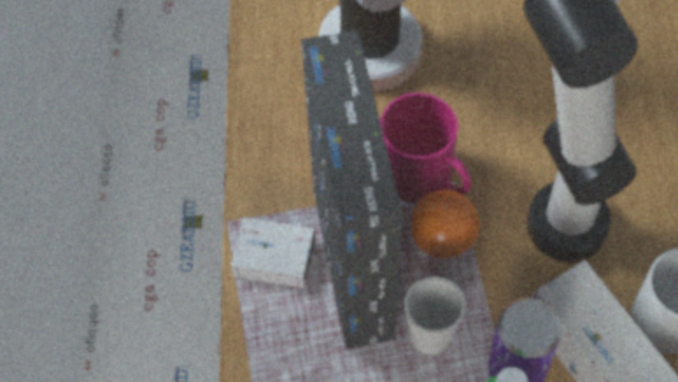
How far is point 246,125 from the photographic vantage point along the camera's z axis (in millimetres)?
1436

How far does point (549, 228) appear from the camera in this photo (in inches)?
51.76

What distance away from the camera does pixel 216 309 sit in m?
2.154

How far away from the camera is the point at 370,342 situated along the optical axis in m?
1.279

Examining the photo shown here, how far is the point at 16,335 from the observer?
5.668 ft

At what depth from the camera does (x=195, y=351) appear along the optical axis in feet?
6.937

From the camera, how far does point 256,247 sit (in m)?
1.316

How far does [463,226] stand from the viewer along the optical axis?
4.207 ft
